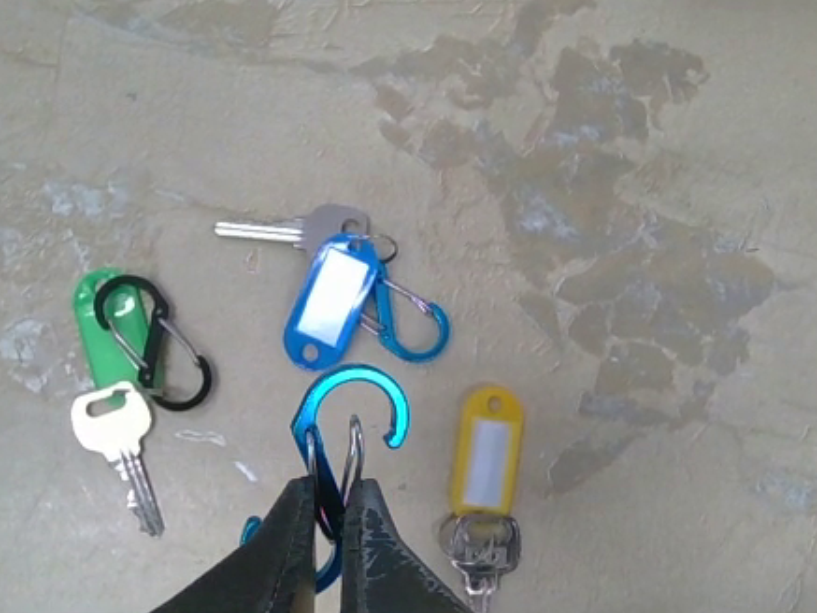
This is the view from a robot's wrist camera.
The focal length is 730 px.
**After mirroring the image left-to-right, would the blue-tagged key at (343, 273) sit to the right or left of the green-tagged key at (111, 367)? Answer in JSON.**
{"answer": "left"}

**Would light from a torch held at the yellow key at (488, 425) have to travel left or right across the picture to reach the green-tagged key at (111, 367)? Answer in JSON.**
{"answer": "left"}

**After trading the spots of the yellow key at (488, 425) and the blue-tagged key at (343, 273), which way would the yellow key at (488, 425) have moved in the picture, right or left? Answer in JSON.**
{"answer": "left"}

